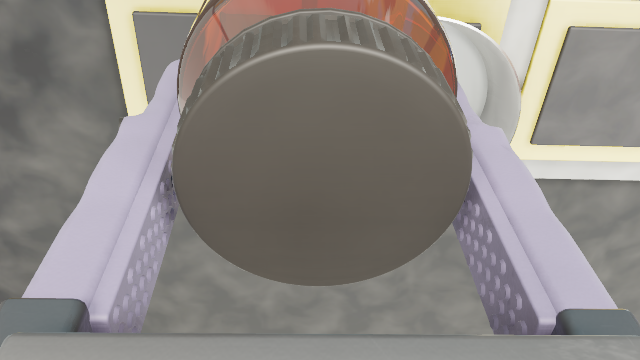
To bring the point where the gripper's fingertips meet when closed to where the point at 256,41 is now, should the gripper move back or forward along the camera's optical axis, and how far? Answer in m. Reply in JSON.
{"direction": "back", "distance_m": 0.075}

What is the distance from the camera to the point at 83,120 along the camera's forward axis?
0.462 meters

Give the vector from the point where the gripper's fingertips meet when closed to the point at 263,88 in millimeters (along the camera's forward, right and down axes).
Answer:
(-79, -7, 14)

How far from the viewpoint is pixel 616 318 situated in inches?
3.15

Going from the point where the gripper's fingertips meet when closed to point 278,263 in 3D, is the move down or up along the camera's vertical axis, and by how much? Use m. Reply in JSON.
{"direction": "down", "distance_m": 0.048}

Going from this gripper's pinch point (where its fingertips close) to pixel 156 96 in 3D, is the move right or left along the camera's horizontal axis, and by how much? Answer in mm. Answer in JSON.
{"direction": "left", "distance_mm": 41}

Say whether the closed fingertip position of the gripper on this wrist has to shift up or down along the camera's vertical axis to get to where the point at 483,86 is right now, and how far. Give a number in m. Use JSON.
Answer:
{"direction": "up", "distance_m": 0.048}

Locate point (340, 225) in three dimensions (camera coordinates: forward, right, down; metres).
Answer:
(0.105, 0.004, 0.009)

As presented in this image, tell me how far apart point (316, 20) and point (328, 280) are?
56 mm

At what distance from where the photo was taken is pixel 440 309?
0.631 metres

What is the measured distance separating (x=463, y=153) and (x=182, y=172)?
0.172 feet

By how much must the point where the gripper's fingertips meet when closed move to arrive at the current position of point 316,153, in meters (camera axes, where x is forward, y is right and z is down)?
(-0.071, 0.002, 0.025)

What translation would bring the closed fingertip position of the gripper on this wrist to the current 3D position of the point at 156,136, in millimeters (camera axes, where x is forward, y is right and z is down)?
(-46, -35, 20)

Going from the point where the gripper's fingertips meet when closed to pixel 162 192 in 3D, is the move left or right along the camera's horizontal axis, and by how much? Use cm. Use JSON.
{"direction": "left", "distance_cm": 3.0}

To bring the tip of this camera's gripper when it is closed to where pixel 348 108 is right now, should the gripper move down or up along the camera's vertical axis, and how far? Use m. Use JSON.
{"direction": "down", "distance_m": 0.017}

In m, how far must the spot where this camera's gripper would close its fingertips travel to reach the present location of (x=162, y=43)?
0.278

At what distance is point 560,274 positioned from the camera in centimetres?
8.9

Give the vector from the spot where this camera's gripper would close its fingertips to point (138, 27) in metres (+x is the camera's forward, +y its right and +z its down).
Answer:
(0.230, -0.137, -0.088)

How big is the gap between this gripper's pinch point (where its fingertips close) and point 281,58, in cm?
8.3

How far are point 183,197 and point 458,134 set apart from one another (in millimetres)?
53
